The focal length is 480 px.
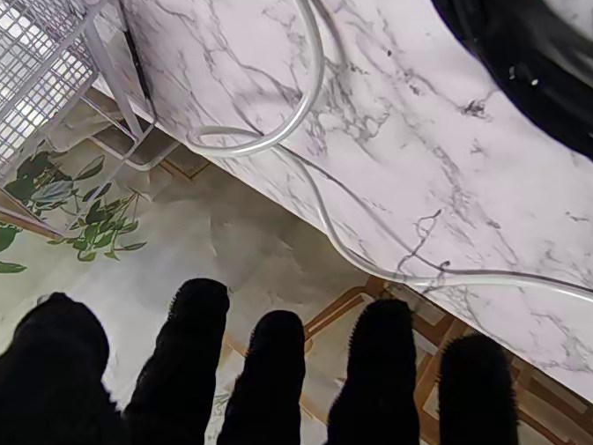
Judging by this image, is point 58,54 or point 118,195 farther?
point 118,195

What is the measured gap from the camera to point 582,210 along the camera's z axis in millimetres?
210

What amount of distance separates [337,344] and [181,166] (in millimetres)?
427

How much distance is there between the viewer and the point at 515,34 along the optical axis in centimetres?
14.6

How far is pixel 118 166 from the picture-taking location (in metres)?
0.87

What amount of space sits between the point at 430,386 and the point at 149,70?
51.3 centimetres

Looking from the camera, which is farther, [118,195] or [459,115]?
[118,195]

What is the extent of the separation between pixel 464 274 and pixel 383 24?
21.0cm

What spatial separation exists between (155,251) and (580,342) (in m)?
0.61

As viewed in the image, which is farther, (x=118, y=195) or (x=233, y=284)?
(x=118, y=195)

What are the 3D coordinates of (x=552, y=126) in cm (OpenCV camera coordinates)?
(7.5, -2.8, 15.5)

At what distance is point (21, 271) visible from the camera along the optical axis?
2.577 feet

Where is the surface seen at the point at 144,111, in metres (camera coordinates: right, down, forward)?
(-0.182, -0.133, 0.563)

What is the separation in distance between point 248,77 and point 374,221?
14.5cm

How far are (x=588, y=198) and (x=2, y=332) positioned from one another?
2.680ft

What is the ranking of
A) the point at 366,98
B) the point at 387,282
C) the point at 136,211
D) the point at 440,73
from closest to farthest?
the point at 440,73 → the point at 366,98 → the point at 387,282 → the point at 136,211

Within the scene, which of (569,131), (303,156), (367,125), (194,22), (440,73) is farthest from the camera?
(303,156)

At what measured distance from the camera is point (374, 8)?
0.615 feet

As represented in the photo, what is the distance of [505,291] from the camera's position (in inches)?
12.90

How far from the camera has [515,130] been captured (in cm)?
19.6

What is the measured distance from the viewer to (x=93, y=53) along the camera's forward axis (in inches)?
13.98

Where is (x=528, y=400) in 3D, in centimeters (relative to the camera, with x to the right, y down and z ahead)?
(28.9, 22.5, 64.2)

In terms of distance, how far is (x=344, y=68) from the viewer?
0.758ft
